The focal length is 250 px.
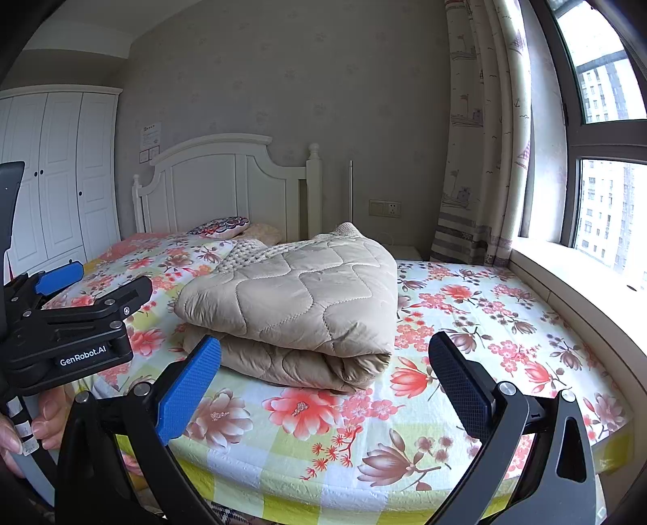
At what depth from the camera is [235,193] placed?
1406 millimetres

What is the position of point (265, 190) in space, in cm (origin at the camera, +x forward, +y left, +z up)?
(136.8, 34.7, 44.0)

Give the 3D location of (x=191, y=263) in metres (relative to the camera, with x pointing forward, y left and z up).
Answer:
(0.576, 0.342, 0.010)

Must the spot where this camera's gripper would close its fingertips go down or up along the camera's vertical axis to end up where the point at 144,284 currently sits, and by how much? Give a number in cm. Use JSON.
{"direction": "up", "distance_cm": 2.5}

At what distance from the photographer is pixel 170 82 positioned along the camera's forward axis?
125.0 centimetres

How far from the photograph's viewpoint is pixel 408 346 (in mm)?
342

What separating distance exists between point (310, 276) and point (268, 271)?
0.051 m

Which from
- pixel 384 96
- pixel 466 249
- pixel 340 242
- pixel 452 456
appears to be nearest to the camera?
pixel 452 456

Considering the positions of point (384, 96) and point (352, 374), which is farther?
point (384, 96)

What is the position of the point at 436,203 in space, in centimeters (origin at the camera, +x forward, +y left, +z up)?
(125.0, -61.4, 35.2)

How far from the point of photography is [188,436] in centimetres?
18.7

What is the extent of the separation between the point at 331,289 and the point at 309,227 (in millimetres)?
1151

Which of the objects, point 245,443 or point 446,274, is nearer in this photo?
point 245,443

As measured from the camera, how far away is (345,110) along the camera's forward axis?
1172 millimetres

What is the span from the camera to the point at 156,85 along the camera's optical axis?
1.265 metres

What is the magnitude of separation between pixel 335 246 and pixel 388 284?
99 millimetres

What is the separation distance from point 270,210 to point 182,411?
1.410m

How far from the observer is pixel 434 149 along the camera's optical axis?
3.778ft

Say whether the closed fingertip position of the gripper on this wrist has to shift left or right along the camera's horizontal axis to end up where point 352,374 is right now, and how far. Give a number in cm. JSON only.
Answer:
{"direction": "right", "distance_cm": 2.7}

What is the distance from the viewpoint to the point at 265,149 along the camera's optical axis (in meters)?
1.291

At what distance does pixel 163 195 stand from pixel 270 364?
179.5 centimetres

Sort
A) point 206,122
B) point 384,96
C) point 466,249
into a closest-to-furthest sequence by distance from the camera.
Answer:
point 466,249 < point 384,96 < point 206,122

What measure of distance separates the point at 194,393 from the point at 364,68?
5.070ft

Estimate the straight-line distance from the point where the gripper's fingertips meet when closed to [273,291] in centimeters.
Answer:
13.9

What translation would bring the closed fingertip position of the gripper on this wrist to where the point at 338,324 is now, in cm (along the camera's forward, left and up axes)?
(10.5, -1.1, -1.8)

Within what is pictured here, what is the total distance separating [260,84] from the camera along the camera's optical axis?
1193 mm

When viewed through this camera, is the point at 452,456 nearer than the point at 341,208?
Yes
